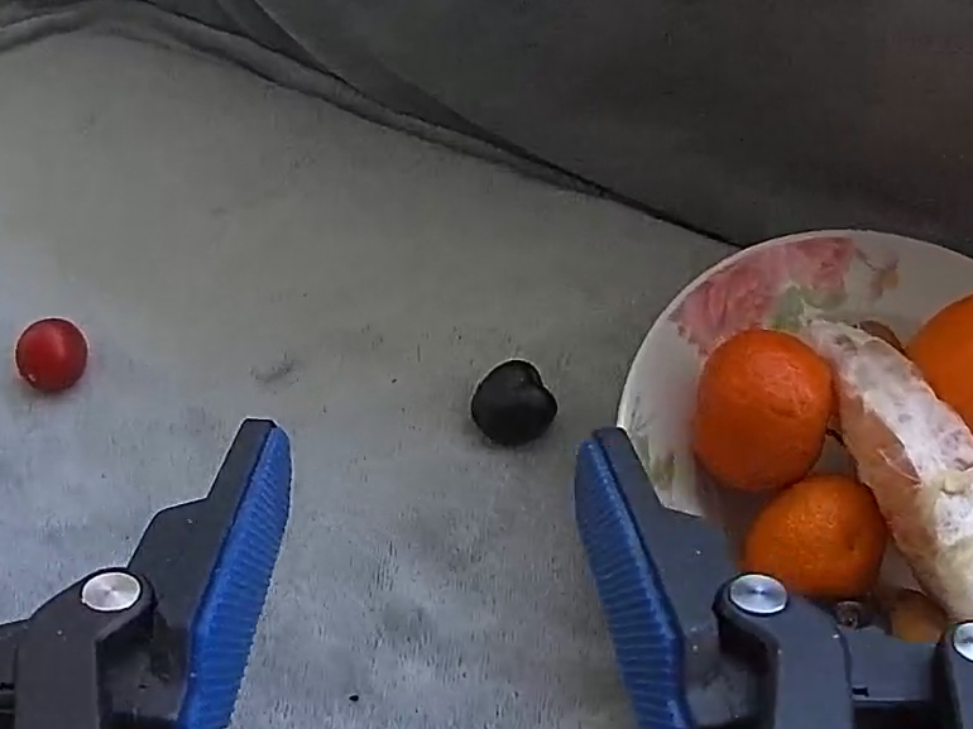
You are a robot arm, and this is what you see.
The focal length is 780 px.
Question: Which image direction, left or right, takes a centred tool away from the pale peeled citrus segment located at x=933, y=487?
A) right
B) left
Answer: B

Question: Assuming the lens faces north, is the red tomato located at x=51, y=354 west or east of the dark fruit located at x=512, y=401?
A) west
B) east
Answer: A

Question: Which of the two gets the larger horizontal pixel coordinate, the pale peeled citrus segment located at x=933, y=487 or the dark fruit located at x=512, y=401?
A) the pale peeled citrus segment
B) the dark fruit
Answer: A

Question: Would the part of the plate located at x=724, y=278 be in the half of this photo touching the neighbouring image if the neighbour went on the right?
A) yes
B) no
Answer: A

